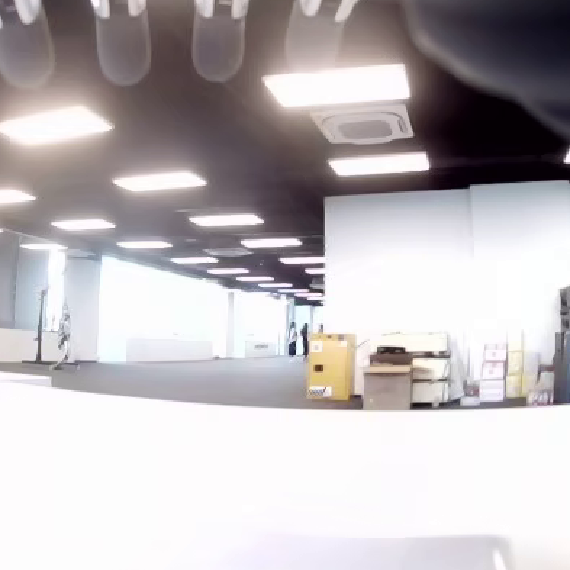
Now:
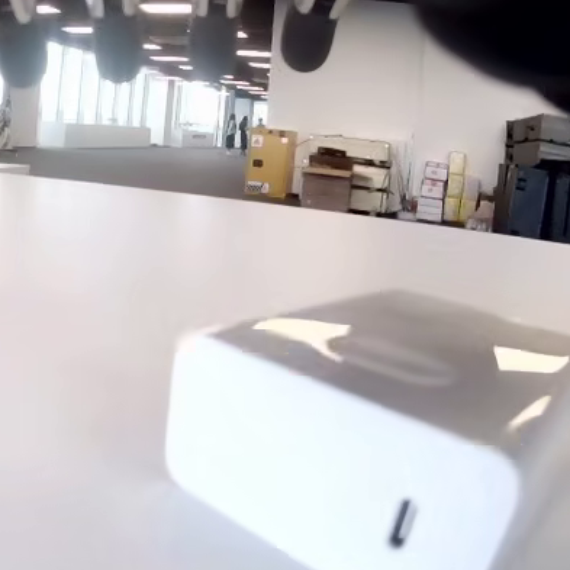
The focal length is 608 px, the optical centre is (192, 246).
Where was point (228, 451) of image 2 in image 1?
out of view
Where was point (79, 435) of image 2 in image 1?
out of view
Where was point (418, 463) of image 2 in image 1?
out of view
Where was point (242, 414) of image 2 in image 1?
out of view
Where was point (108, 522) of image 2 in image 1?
out of view
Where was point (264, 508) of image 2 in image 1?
out of view
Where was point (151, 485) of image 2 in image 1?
out of view
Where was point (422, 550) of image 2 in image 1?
out of view
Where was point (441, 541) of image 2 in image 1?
out of view
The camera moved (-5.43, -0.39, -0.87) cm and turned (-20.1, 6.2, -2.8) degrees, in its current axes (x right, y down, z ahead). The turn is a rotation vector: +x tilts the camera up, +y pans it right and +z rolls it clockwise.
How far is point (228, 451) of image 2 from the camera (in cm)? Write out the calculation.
In image 1: out of view, so can't triangulate
Estimated depth ≈ 8.8 cm
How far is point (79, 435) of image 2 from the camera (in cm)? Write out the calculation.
In image 1: out of view, so can't triangulate
Estimated depth ≈ 11.3 cm
